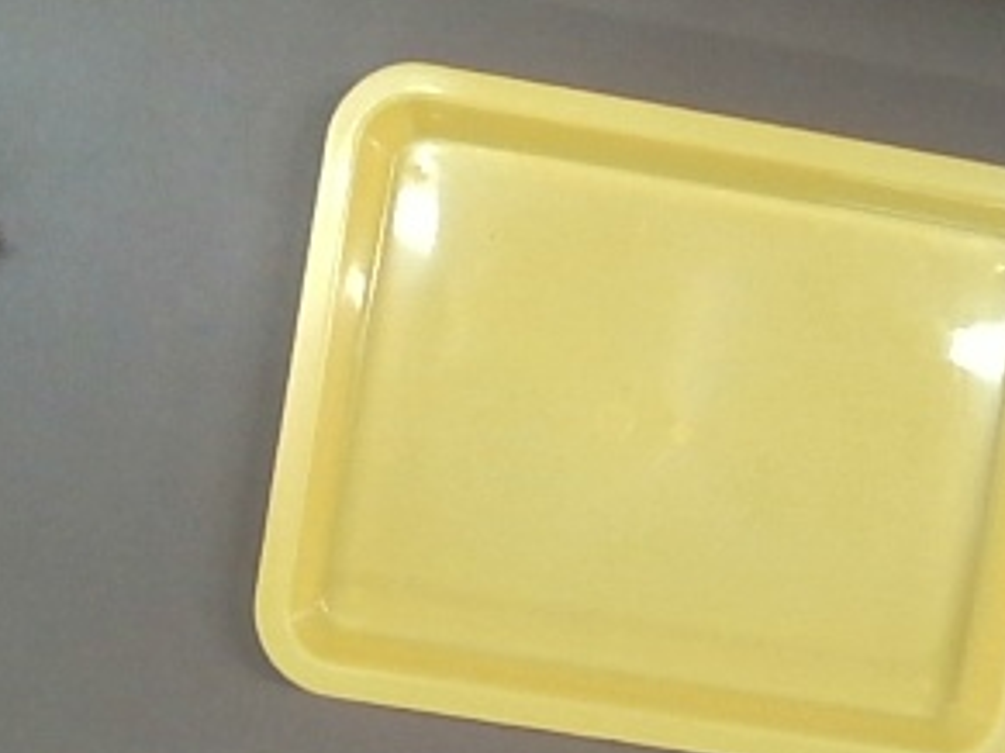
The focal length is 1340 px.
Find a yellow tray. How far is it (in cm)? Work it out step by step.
Location: (385, 202)
Endpoints: (626, 744), (734, 118)
Size in pixels = sqrt((734 - 626)^2 + (744 - 118)^2) = 635 px
Actual size ≈ 27.1 cm
Distance from the camera = focal length * actual size / size in pixels = 1340 * 27.1 / 635 = 57.2 cm
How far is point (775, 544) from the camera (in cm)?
59.1
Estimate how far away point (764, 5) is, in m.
0.581
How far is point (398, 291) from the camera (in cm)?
57.8
